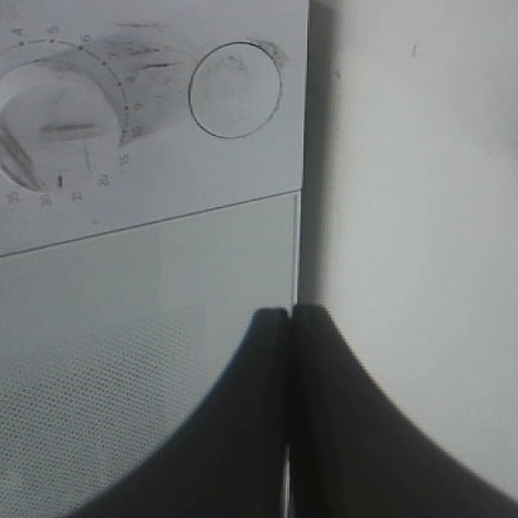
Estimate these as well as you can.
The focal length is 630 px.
Judging by the image, how wide do you think the button is (centimetres)? 3.5 centimeters.
Need depth of the button from the camera. Answer in centimetres. 22.5 centimeters.
